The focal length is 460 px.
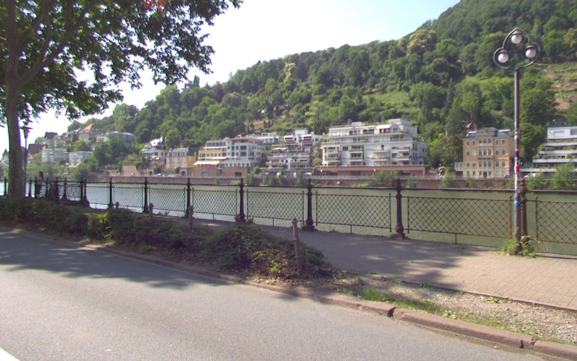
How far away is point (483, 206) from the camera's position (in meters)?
9.20

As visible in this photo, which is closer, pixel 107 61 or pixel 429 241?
pixel 429 241

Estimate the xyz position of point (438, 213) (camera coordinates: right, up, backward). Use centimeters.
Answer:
(311, -65, -978)

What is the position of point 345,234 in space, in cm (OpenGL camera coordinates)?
(137, -125, -1125)

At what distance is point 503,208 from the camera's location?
8858mm

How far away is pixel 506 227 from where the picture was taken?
8904 mm

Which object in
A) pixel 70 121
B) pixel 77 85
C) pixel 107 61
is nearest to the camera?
pixel 107 61

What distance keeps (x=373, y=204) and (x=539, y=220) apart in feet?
11.3

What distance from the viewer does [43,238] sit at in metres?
11.5

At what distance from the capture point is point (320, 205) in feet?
38.1

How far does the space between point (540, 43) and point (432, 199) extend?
3498 mm

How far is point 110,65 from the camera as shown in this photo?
997 inches

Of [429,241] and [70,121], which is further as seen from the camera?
[70,121]

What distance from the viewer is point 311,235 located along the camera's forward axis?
36.8ft

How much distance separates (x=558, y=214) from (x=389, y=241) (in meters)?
3.16

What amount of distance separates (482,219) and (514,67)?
9.21 feet

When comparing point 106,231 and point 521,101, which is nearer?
point 521,101

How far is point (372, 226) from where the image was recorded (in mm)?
10702

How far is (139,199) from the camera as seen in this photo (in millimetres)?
16896

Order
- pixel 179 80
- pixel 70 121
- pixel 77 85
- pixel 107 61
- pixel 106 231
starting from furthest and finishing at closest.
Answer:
pixel 70 121 > pixel 77 85 > pixel 107 61 > pixel 179 80 > pixel 106 231

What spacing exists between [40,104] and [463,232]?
118 feet

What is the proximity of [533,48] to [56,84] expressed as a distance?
2705 centimetres

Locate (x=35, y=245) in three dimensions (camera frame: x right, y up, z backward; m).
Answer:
(-5.67, -1.41, -10.32)
